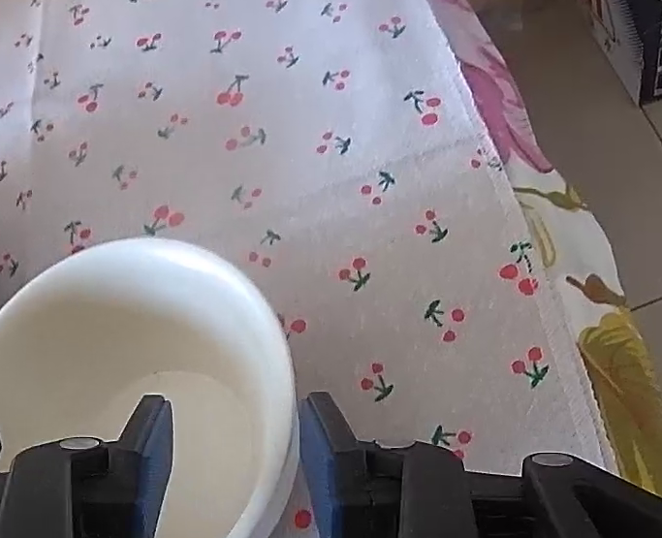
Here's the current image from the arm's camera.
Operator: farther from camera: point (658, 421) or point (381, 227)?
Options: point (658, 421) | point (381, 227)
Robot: point (381, 227)
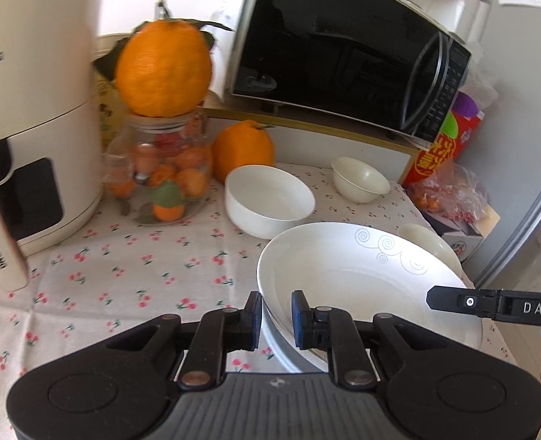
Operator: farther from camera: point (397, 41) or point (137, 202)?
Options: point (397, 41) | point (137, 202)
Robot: point (397, 41)
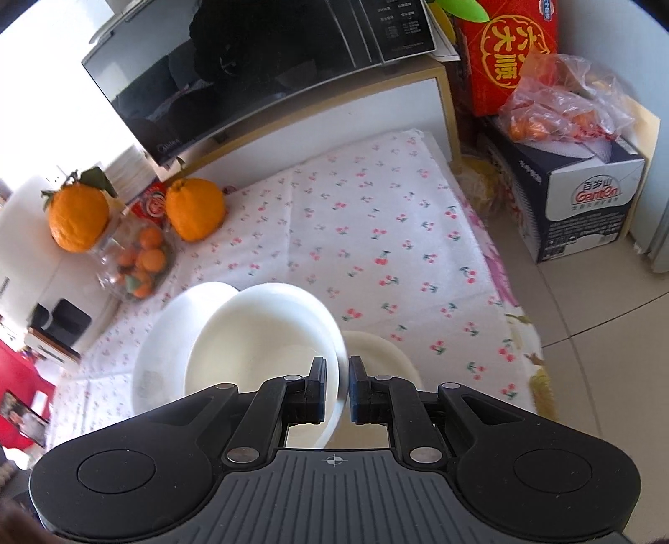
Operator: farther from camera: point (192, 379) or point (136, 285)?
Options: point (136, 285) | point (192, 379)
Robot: point (136, 285)
